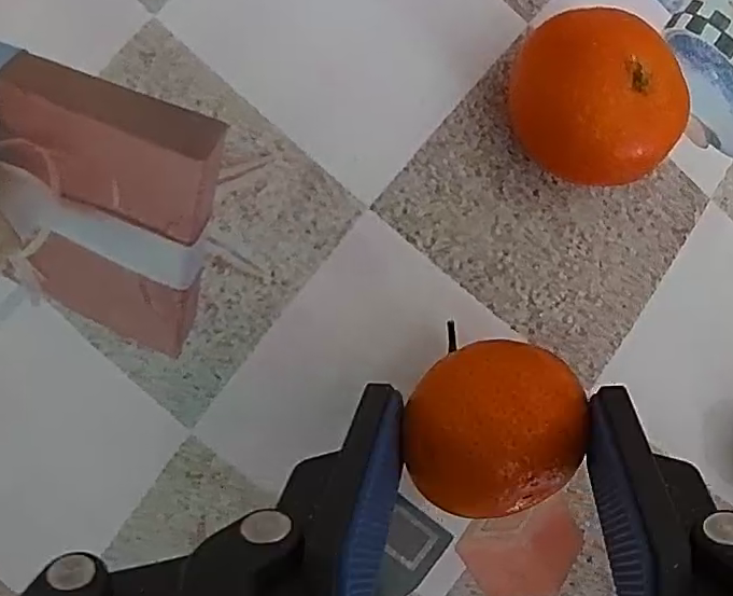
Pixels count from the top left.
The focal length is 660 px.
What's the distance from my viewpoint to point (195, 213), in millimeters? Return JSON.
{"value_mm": 135}
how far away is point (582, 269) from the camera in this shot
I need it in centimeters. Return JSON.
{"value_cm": 14.7}
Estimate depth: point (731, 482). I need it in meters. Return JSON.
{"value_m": 0.152}
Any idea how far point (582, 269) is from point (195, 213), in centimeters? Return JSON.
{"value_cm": 8.8}
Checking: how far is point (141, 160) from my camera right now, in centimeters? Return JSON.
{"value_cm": 13.3}
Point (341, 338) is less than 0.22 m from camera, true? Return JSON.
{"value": true}
